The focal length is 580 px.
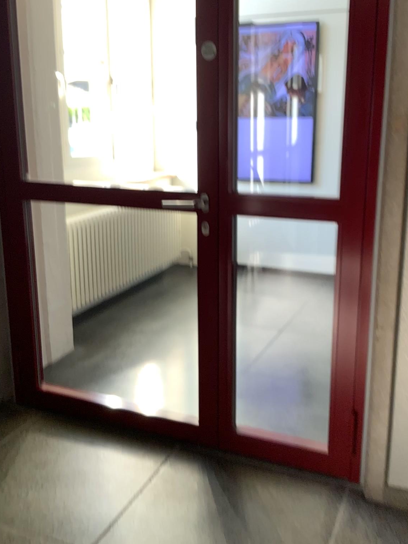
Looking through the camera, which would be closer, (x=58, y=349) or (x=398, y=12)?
(x=398, y=12)

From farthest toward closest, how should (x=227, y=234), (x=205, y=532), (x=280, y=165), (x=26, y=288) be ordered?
(x=280, y=165) > (x=26, y=288) > (x=227, y=234) > (x=205, y=532)

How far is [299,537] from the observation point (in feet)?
6.48

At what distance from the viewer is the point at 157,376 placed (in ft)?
10.2

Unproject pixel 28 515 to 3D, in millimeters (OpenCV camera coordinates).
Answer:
(-620, 865, 2111)

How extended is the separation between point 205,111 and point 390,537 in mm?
1621

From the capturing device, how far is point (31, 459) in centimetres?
244

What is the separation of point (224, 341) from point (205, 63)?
1.07m

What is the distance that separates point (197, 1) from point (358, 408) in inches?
62.8

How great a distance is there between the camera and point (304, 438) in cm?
244

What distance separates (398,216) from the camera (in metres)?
1.85

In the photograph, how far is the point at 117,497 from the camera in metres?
2.20

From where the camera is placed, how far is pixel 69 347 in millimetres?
3511

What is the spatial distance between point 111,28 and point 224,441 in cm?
338

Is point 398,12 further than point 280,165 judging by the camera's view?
No

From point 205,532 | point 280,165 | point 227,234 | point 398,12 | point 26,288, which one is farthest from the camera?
point 280,165

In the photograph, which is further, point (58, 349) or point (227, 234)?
point (58, 349)

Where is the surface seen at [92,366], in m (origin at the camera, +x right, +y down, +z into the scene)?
(-0.62, 0.52, 3.28)

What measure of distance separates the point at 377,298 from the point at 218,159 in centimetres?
76

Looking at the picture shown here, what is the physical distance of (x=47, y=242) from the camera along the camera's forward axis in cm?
309

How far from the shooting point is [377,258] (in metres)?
1.94

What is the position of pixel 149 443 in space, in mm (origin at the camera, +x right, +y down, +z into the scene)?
(-237, 748, 2559)

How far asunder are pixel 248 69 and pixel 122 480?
3.50 meters
